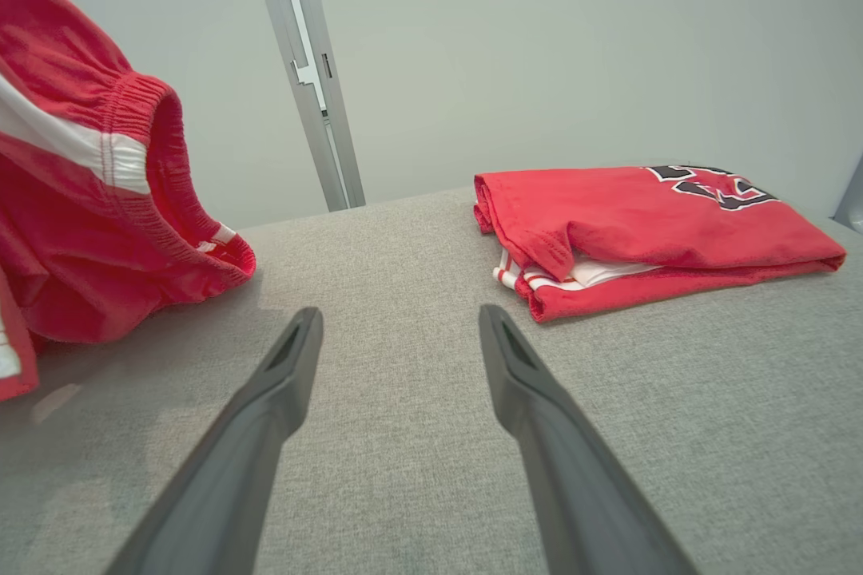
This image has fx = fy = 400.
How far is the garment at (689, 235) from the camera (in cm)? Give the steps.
Physical span ~ 20.4 cm
Edge pixels: (502, 248), (815, 227)
Span in the image = sqrt((815 - 502)**2 + (248 - 227)**2) = 314 px
Distance = focal length * physical span / span in the image = 400 * 20.4 / 314 = 26.0 cm
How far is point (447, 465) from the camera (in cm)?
18.4
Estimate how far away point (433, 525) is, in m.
0.17
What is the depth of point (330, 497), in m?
0.18
